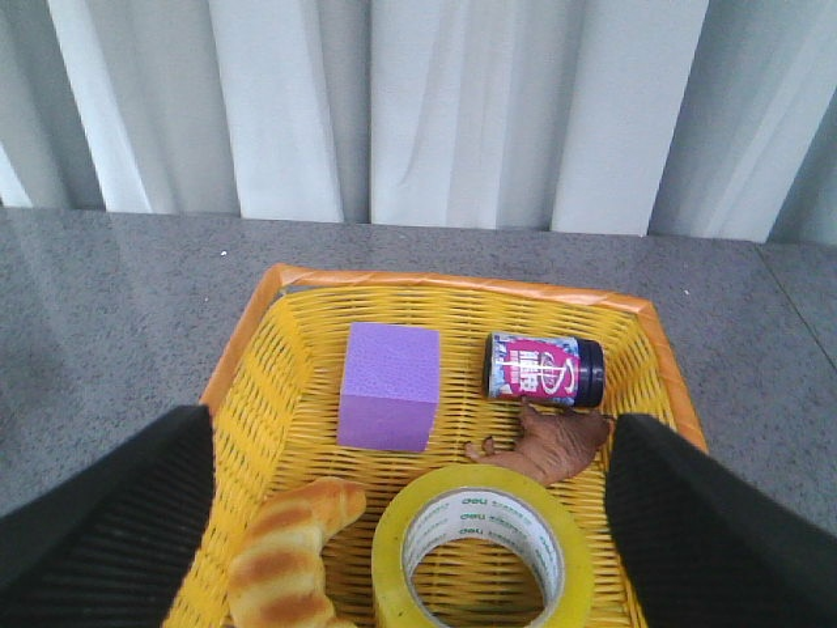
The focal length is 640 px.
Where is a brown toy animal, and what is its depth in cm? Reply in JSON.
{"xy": [559, 445], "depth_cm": 40.6}
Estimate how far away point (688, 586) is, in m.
0.08
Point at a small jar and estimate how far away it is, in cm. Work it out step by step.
Position in the image: (542, 369)
Edge pixels: (485, 366), (604, 373)
Apparent span = √((604 − 485)² + (373 − 366)²) = 119 px
Actual span ≈ 8.1 cm
Distance from the camera = focal length × actual span ÷ apparent span = 640 × 8.1 ÷ 119 = 43.6 cm
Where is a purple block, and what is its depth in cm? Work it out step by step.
Position in the image: (390, 373)
Edge pixels: (385, 450), (396, 324)
Apparent span = √((396 − 385)² + (450 − 324)²) = 126 px
Actual span ≈ 8.2 cm
Distance from the camera = focal length × actual span ÷ apparent span = 640 × 8.2 ÷ 126 = 41.7 cm
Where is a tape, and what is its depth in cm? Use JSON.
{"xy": [487, 503], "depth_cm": 36.0}
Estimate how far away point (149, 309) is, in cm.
53.2
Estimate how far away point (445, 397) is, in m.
0.47
